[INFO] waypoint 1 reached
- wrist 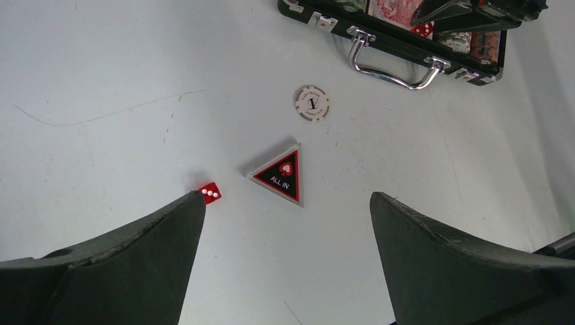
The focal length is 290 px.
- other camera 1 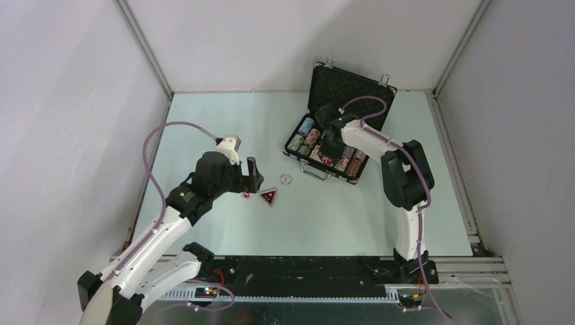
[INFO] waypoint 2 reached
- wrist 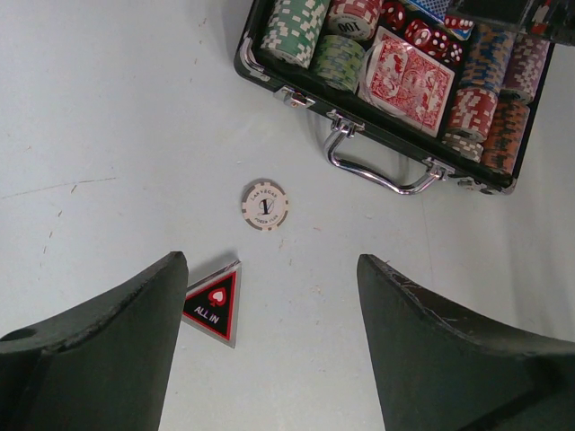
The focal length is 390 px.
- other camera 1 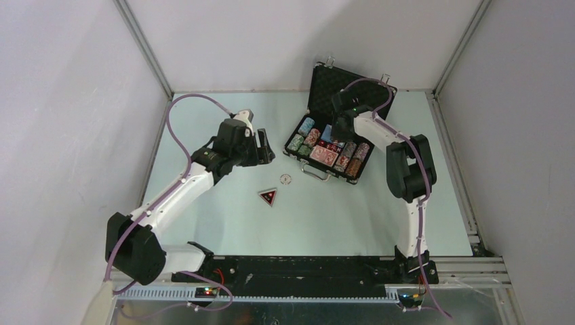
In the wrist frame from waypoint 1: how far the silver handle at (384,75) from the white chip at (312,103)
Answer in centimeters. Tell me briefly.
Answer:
The distance is about 9.9 cm.
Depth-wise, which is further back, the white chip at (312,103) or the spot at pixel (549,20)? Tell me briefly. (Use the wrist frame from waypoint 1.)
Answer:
The spot at pixel (549,20) is further.
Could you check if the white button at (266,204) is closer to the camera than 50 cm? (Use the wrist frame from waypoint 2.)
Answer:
Yes
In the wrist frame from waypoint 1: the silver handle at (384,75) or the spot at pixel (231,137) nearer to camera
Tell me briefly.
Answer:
The closer one is the spot at pixel (231,137).
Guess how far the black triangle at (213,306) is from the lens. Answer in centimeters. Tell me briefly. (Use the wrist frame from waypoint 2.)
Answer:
I'd estimate 30.1 cm.
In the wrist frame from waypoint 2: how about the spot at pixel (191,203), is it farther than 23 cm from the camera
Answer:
Yes
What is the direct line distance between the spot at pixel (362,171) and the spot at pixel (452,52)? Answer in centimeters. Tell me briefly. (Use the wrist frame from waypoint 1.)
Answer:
The distance is about 17.8 cm.
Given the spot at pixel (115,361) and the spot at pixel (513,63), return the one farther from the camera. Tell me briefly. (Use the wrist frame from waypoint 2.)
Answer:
Probably the spot at pixel (513,63).
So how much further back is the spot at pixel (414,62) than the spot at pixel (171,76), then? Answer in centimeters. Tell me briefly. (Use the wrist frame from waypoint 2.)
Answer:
I'd say 5.1 cm.
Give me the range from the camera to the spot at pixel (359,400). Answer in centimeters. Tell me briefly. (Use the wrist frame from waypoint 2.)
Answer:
37.2 cm from the camera.
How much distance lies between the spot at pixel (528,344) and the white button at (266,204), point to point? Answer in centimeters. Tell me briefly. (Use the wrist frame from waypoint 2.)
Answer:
~26.2 cm
